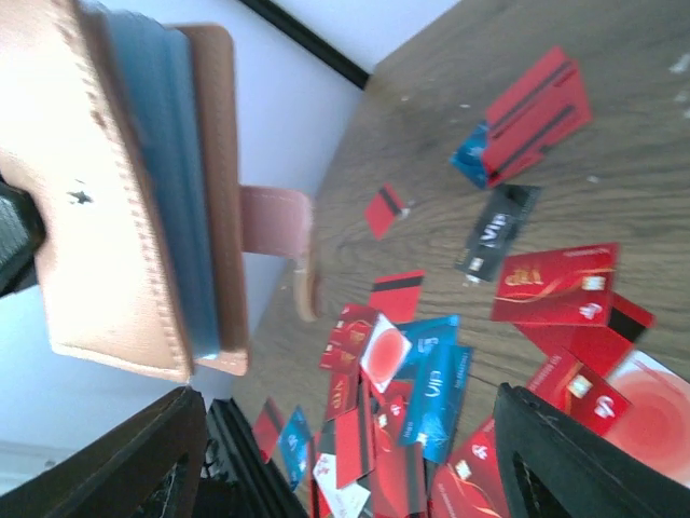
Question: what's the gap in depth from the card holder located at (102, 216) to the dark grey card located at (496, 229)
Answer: It's 24.3 cm deeper.

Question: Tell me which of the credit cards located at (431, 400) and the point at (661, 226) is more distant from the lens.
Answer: I'd go with the credit cards located at (431, 400).

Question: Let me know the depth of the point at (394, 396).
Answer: I'd say 36.8 cm.

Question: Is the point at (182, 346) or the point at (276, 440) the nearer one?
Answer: The point at (182, 346) is nearer the lens.

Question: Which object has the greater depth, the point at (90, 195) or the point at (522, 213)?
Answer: The point at (522, 213).

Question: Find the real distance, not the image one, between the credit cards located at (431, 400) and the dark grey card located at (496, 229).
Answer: Estimated: 15.0 cm.

